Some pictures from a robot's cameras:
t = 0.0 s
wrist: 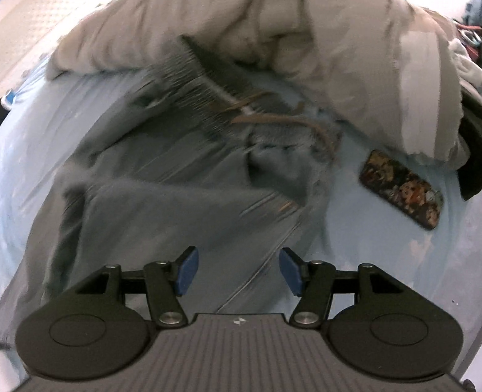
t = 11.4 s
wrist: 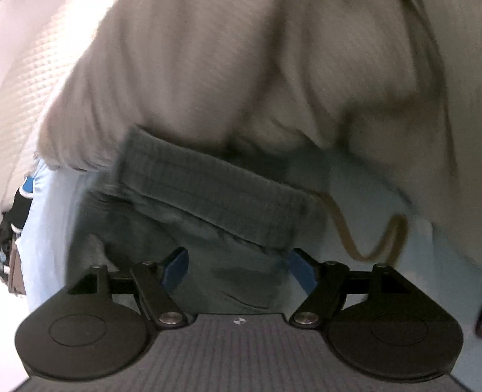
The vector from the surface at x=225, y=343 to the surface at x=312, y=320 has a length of 2.5 cm.
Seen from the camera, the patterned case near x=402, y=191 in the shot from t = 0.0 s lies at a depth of 29.0 cm.
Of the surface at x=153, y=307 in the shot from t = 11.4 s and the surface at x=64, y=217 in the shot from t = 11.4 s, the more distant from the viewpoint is the surface at x=64, y=217 in the shot from t = 11.4 s.
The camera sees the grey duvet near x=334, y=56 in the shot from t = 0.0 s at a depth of 25.4 cm.
